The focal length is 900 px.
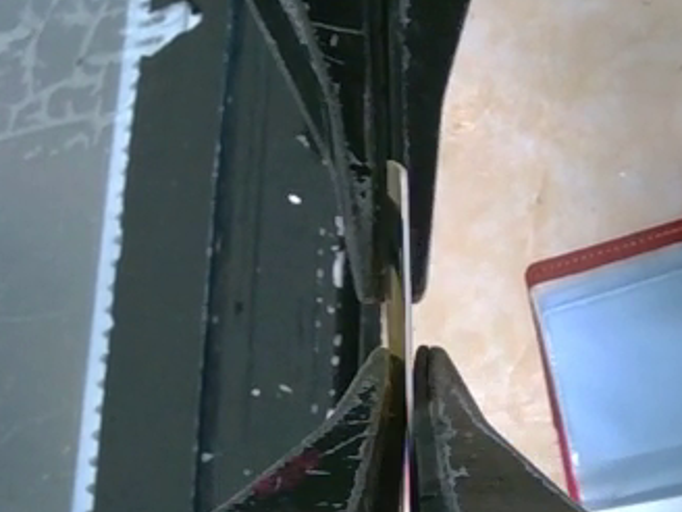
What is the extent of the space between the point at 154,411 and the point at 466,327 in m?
0.14

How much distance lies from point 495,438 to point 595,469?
0.630ft

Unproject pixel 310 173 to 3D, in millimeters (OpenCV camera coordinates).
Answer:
(-11, -34, 378)

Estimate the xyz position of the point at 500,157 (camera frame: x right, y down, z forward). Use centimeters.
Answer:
(6.0, -3.7, 33.4)

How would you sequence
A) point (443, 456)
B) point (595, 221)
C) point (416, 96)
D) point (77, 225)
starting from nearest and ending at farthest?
point (443, 456) < point (416, 96) < point (595, 221) < point (77, 225)

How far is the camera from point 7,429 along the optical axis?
42.5cm

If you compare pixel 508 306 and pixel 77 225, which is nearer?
pixel 508 306

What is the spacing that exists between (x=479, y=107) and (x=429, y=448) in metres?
0.26

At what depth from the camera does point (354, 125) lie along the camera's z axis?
0.15 metres

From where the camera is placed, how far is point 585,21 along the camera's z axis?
0.33 m

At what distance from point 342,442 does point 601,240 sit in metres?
0.22

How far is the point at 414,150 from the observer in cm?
15.3

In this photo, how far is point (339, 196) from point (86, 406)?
0.901 ft

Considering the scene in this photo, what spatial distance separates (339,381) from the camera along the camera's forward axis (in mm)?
345

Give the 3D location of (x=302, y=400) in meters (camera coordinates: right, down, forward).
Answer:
(-0.014, 0.056, 0.351)

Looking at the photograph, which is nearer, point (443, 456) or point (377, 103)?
point (443, 456)

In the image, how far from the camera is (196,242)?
0.40m

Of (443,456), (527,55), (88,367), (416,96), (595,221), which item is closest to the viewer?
(443,456)

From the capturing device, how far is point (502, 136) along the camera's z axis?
33.6cm

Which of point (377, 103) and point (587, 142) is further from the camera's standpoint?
point (587, 142)

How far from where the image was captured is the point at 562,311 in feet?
0.97

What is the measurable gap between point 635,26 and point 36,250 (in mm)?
293

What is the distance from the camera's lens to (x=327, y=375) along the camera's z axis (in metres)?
0.35
